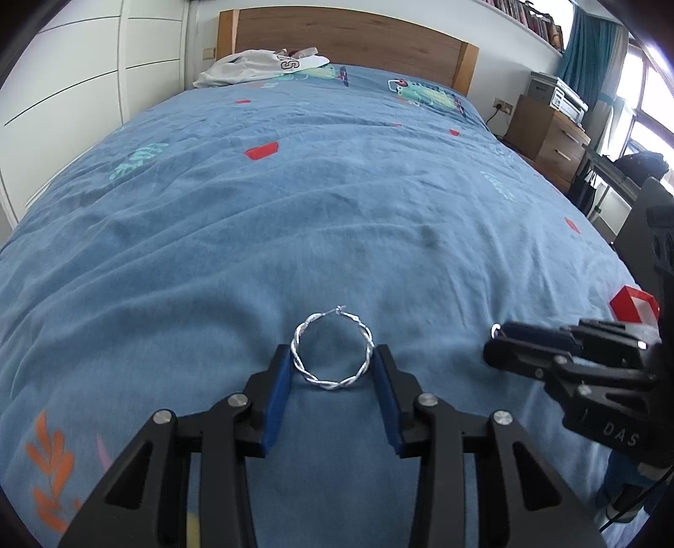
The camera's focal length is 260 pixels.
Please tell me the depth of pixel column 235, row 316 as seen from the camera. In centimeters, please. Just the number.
12.5

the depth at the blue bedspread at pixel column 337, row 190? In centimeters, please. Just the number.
20.4

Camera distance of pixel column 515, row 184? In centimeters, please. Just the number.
37.1

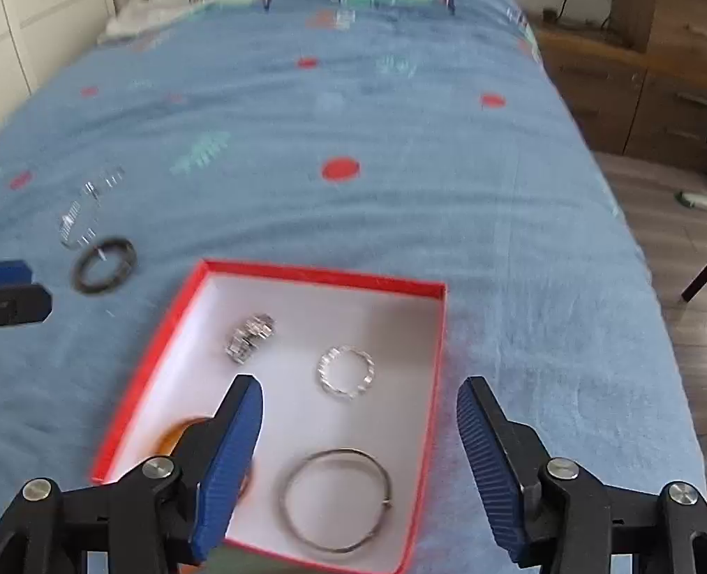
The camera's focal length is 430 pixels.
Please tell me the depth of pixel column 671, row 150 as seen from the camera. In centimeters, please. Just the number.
127.9

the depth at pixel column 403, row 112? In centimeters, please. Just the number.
58.5

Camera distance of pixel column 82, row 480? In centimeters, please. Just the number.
25.4

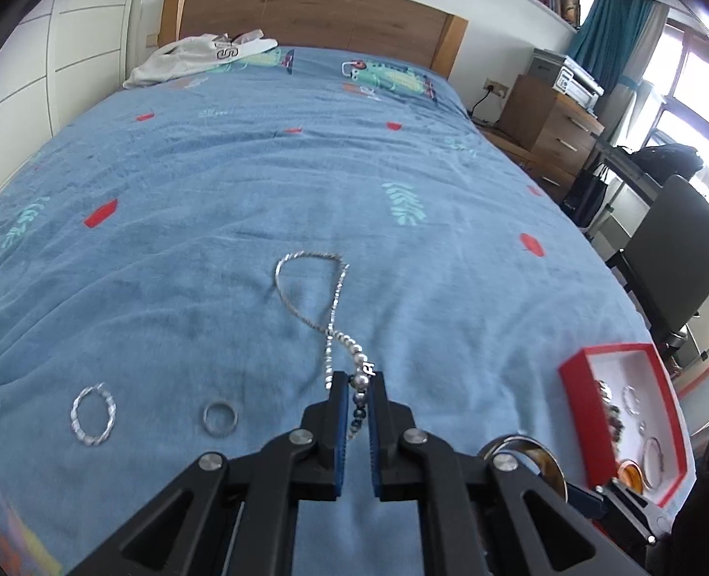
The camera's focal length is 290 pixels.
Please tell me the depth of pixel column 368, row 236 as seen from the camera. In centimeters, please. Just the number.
27.8

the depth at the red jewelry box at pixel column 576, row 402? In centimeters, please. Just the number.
19.8

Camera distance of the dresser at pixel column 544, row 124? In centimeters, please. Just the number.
114.6

